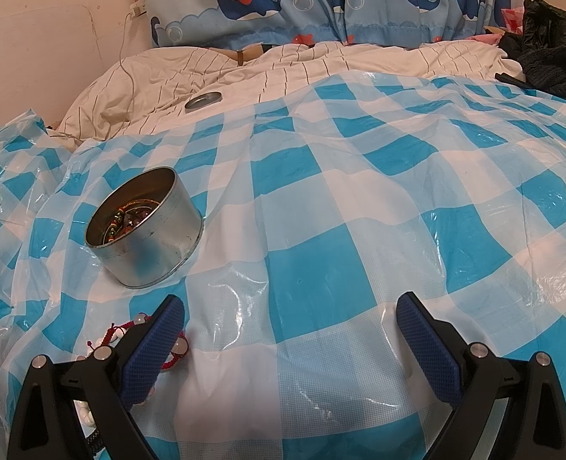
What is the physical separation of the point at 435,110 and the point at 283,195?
24.3cm

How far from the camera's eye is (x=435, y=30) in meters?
0.63

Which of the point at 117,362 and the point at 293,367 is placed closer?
the point at 117,362

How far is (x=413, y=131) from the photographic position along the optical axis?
23.5 centimetres

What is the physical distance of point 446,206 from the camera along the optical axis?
6.11 inches

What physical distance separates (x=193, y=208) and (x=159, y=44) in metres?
1.05

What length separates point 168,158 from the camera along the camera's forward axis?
1.114 feet

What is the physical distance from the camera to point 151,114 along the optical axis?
644mm

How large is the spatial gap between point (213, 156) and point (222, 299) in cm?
21.8

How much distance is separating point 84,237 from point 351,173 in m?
0.22

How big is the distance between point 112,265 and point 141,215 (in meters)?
0.06

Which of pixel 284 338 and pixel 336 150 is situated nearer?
pixel 284 338

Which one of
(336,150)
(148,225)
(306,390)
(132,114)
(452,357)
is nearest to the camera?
(452,357)

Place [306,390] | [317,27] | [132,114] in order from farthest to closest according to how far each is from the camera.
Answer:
[317,27] → [132,114] → [306,390]

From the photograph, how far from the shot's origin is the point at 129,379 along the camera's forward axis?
59 mm

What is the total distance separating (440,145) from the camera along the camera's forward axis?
0.19m

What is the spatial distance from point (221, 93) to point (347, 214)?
0.60 meters

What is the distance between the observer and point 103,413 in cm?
4.0

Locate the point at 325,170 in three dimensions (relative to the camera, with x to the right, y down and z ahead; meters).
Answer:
(0.033, -0.046, 0.198)

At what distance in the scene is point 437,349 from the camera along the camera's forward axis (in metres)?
0.07

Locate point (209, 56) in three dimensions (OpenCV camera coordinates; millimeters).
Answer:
(-278, -640, 796)

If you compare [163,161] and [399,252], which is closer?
[399,252]

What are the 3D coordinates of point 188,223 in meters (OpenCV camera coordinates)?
(-0.073, -0.005, 0.194)
